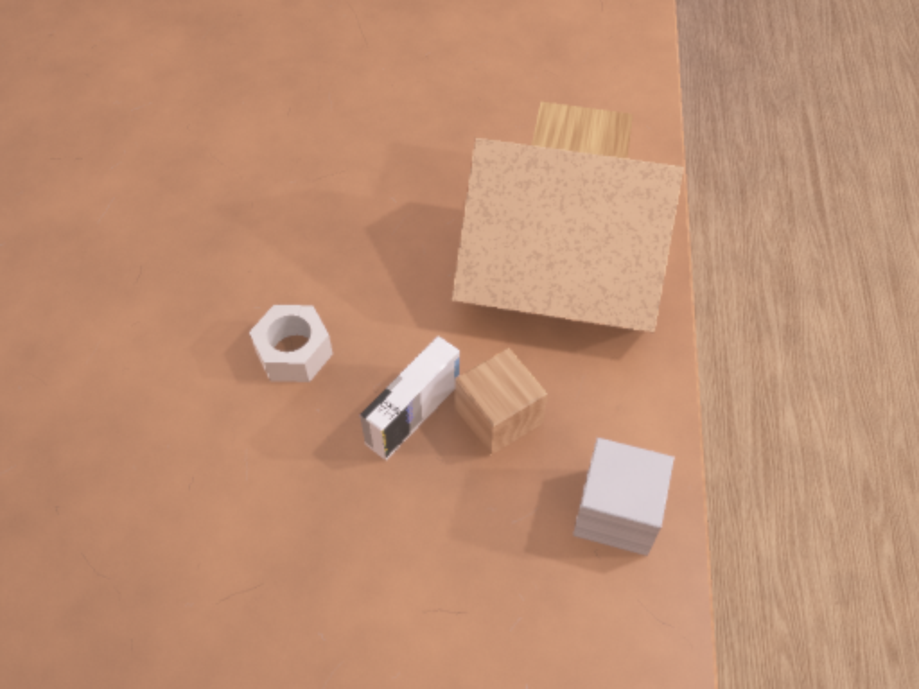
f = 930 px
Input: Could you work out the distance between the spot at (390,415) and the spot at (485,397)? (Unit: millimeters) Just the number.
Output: 50
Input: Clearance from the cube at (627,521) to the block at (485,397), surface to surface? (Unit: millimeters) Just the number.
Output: 36
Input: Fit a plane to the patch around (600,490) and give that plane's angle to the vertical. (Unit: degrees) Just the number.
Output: 90
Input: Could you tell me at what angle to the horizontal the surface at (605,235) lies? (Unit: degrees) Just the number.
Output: 41
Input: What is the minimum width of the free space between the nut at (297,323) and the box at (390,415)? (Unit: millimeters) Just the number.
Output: 51
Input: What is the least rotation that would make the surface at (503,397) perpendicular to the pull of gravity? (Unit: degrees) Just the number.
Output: 0
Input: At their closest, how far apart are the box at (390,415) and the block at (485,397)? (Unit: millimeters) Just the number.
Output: 8
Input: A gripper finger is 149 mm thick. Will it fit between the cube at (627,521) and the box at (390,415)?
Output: no
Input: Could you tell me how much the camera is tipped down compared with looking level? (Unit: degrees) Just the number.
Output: 57
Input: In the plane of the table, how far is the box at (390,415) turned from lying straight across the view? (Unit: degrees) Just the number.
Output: 50
